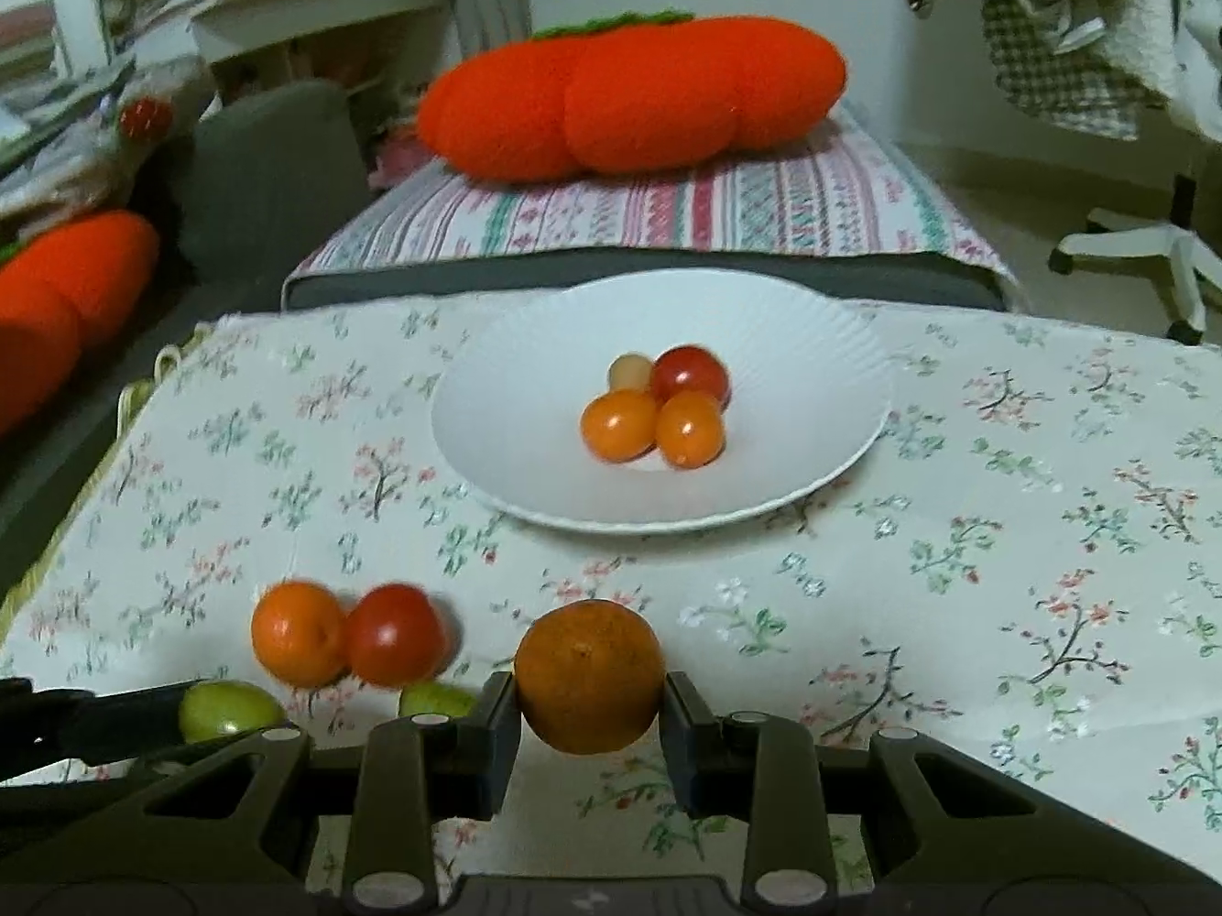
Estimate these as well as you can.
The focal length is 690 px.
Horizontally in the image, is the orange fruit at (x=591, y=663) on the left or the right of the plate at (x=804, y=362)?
left
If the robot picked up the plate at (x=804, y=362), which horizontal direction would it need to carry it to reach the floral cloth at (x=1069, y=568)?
right
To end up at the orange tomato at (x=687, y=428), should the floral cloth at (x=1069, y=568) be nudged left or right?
left
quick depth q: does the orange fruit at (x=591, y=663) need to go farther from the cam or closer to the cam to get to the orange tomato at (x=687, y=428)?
farther
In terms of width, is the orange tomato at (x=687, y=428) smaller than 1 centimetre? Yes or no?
No
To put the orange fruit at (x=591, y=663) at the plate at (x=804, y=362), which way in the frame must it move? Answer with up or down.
up
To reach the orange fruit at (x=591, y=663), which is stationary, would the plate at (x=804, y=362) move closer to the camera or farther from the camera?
closer
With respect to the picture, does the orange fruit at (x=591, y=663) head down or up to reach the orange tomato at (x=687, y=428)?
up
